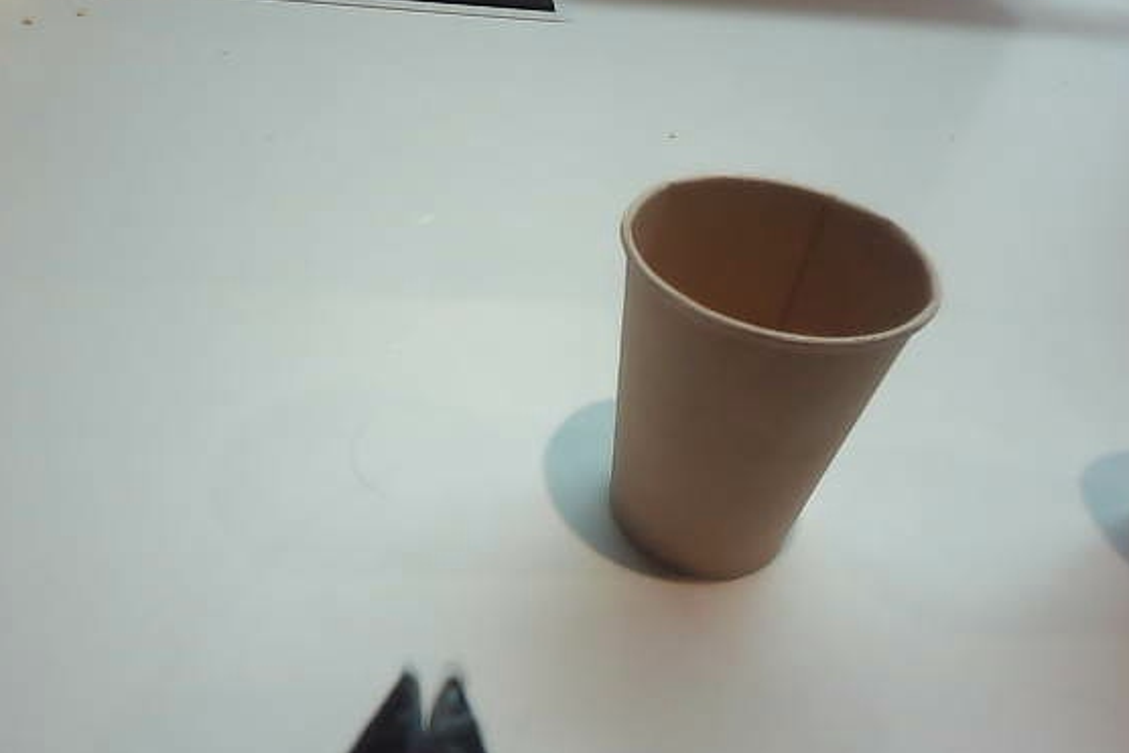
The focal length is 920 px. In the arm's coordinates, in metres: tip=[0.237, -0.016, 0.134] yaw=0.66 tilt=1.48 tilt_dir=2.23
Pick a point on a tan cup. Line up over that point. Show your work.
Tan cup: pixel (776, 299)
Where the gripper would land: below the image
Error right in the image ≈ 0.083 m
Error up in the image ≈ 0.167 m
Image right, in the arm's axes = (cos(yaw), sin(yaw)) = (cos(0.66), sin(0.66)) = (0.790, 0.613)
Image up, in the arm's axes = (-sin(yaw), cos(yaw)) = (-0.613, 0.790)
Move = error right · image right + error up · image up = 0.083 · (0.790, 0.613) + 0.167 · (-0.613, 0.790) = (-0.037, 0.183) m
New position = tip + move = (0.237, -0.016) + (-0.037, 0.183) = (0.200, 0.167) m
Length of the move = √((-0.037)² + 0.183²) = 0.187 m
Lined up before the move (within 0.02 m)? 0.187 ≥ 0.02, so no
